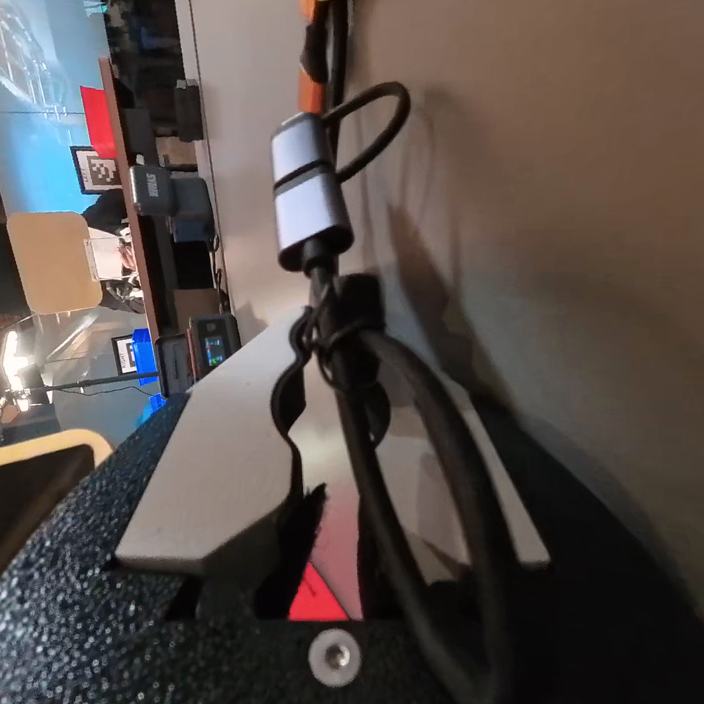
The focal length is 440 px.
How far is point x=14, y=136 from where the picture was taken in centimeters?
306.9
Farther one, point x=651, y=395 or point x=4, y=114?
point x=4, y=114
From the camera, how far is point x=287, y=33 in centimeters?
18.4
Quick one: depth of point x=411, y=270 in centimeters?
12.1
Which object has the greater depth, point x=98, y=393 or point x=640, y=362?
point x=98, y=393
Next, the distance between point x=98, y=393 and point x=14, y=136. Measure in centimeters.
203.8
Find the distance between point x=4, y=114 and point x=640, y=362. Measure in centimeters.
426.4
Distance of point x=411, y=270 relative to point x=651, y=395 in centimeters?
6.8
